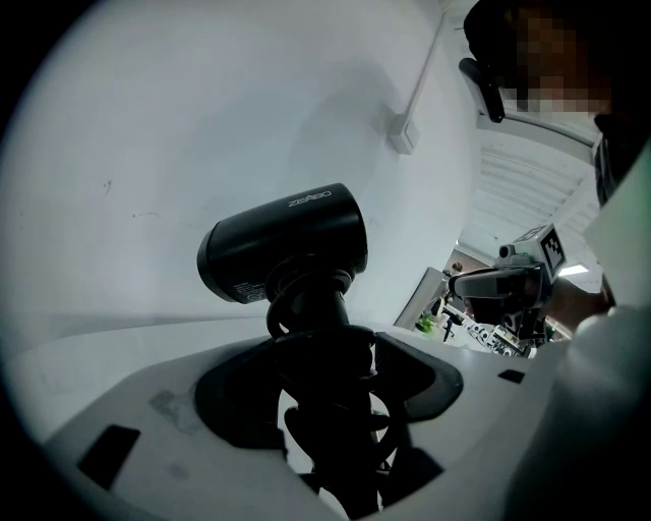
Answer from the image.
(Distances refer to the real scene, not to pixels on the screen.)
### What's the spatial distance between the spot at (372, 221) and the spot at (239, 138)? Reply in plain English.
From the spot at (372, 221) to the spot at (239, 138) it is 38.7 centimeters.

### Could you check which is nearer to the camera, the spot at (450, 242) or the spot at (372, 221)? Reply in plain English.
When the spot at (450, 242) and the spot at (372, 221) are compared by distance to the camera, the closer is the spot at (372, 221).

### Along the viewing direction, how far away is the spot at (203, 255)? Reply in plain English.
The spot at (203, 255) appears at a camera distance of 10.4 centimeters.

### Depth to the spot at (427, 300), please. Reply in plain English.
Relative to the camera, the spot at (427, 300) sits at a depth of 93.2 centimeters.

